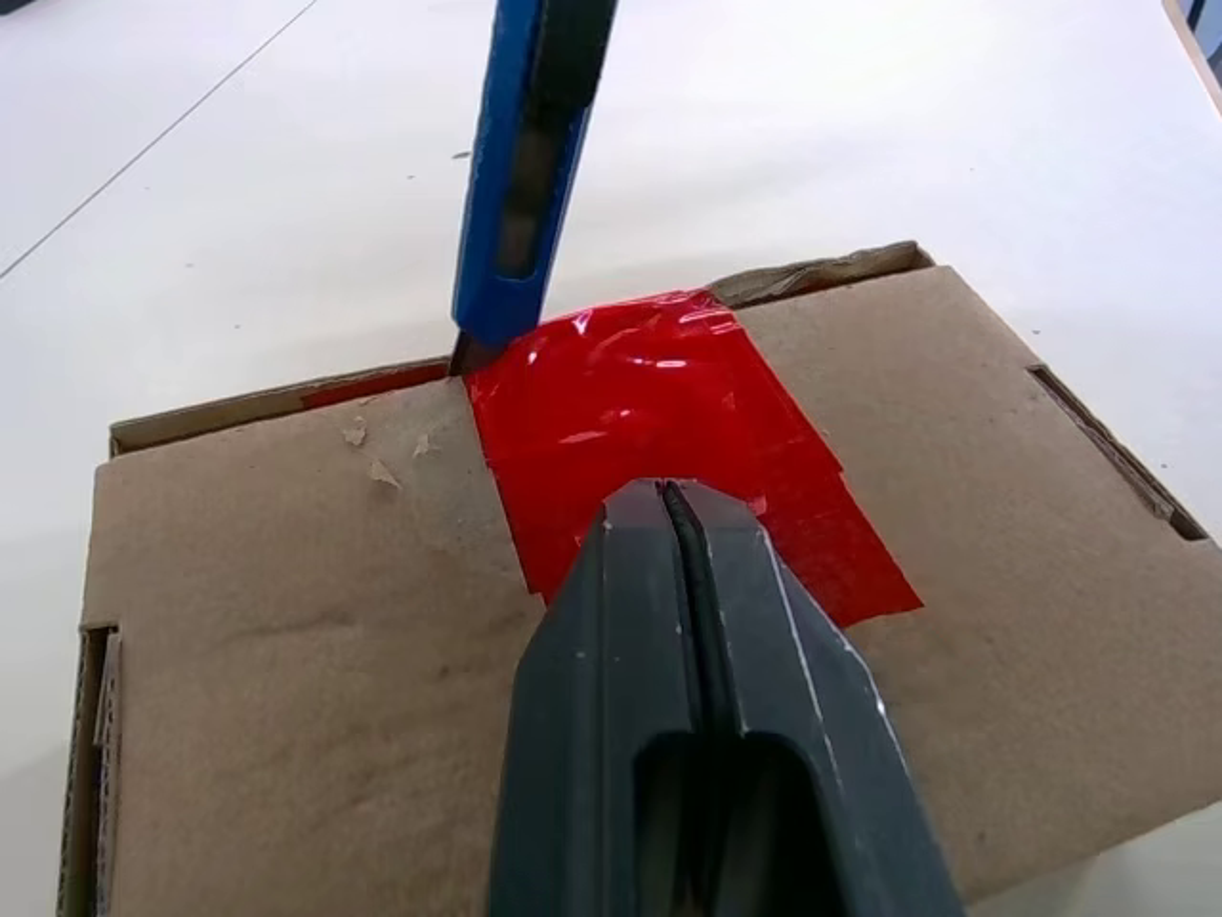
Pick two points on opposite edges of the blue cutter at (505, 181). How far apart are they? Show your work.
Physical size: about 1.5 cm
Edge pixels: (471, 174), (568, 194)
Size in the image = sqrt((568 - 471)^2 + (194 - 174)^2) = 99 px
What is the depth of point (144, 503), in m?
0.11
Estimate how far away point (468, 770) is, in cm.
8.6
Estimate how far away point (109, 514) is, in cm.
10.9
